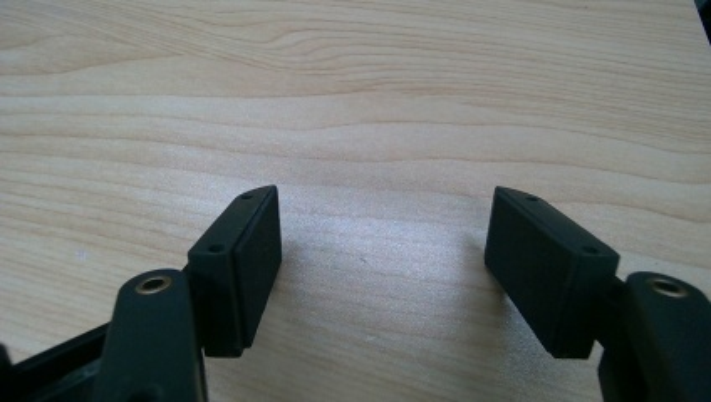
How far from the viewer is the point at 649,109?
141 mm

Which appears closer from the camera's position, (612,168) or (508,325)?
(508,325)

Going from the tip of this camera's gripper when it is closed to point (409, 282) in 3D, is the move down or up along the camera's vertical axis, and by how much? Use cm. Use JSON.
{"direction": "down", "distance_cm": 1.8}

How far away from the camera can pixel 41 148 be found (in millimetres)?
127

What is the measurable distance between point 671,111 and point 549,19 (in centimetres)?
6.4

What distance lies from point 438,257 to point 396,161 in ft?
0.119

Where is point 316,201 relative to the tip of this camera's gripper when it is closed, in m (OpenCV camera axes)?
(-0.022, -0.006, 0.007)

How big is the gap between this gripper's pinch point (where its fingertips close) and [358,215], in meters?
0.010

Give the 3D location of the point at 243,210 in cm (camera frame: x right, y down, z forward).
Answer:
(-2.5, 0.2, 8.1)

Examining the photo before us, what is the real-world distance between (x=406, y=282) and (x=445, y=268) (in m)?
0.013

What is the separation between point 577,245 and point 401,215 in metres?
0.057

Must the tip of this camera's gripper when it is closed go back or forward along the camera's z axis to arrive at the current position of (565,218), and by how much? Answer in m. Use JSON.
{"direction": "back", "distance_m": 0.036}

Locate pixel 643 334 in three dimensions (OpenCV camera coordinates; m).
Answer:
(0.043, 0.020, 0.054)

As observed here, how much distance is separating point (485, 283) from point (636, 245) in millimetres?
52

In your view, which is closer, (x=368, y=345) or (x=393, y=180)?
(x=368, y=345)

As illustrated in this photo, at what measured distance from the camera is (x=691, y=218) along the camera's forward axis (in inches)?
4.71

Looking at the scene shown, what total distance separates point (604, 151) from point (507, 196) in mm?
72

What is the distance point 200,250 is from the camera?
6.5cm

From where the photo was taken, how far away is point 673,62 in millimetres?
153

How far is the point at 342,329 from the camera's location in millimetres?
101

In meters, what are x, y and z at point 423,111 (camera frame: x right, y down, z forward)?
(0.026, -0.034, 0.138)

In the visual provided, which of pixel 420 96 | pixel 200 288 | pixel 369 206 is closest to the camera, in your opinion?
pixel 200 288

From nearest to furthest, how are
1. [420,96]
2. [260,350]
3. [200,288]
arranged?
[200,288]
[260,350]
[420,96]

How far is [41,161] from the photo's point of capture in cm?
12.4

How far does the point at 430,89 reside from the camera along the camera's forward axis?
0.469 feet

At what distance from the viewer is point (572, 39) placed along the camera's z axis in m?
0.158
